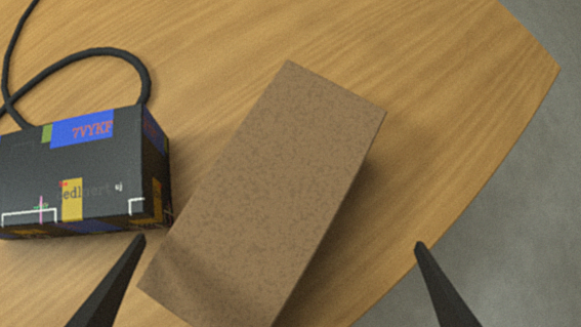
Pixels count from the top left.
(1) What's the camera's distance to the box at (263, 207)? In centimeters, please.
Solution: 12.2 centimeters.
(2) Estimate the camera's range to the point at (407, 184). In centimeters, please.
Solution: 18.3 centimeters.
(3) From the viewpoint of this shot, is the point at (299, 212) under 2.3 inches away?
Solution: No.
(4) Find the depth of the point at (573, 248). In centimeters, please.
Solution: 80.2 centimeters.
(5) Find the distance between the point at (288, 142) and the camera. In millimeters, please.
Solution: 130 millimeters.
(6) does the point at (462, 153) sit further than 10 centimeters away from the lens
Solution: Yes.
